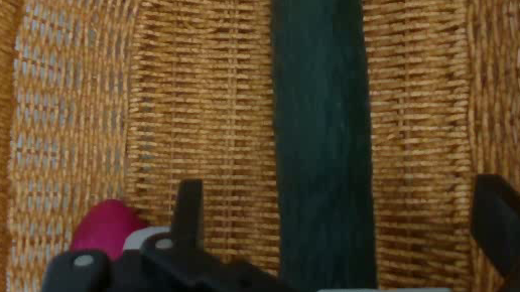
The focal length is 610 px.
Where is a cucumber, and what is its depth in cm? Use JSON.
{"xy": [321, 117], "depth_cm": 22.4}
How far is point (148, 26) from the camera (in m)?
0.333
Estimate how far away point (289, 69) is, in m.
0.237
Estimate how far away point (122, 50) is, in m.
0.331
